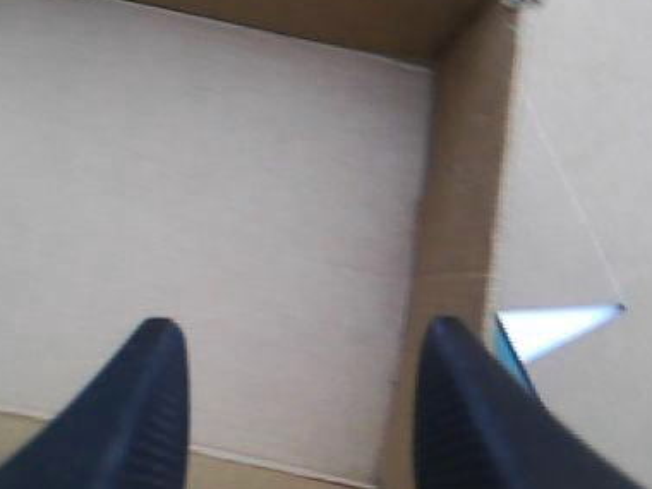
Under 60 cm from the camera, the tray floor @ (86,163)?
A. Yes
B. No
A. Yes
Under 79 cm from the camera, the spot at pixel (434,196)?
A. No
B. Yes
B. Yes
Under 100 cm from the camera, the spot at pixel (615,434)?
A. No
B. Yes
B. Yes
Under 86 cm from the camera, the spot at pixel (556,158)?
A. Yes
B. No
A. Yes
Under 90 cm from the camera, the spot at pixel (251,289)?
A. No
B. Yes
B. Yes
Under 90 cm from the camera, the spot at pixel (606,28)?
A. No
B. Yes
B. Yes
